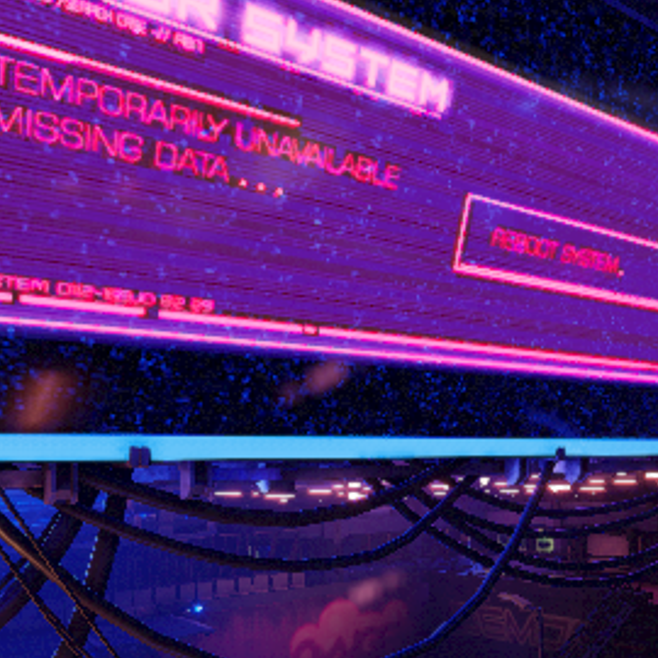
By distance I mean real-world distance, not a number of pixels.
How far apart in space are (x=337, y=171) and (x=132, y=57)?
1735mm

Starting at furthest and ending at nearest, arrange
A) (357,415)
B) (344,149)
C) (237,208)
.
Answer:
(357,415), (344,149), (237,208)

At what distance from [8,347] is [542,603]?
2980 centimetres

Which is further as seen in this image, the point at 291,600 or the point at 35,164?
the point at 291,600

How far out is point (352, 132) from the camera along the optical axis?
6589 mm

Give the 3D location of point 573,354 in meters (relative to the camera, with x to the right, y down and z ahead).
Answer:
(2.67, 0.34, 8.58)

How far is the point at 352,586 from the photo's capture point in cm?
3339

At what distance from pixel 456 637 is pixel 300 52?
33.0 meters

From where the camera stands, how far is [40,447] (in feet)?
17.9

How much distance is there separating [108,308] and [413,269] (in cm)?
275

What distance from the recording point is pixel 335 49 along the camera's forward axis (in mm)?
6413

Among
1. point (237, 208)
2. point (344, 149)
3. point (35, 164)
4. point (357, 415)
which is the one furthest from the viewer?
point (357, 415)

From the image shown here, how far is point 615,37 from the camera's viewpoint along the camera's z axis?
8.15 meters

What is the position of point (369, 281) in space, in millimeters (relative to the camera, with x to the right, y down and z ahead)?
(345, -332, 6873)

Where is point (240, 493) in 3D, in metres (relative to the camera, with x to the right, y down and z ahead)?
(-3.93, 7.41, 33.71)

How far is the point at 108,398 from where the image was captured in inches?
224

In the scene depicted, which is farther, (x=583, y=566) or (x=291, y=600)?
(x=291, y=600)

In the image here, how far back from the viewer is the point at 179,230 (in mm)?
5862

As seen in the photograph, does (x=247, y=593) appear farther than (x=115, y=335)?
Yes

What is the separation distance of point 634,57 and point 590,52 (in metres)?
0.66

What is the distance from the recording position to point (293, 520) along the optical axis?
6975 millimetres

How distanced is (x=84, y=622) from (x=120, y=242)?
3177 mm

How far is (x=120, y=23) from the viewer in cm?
550
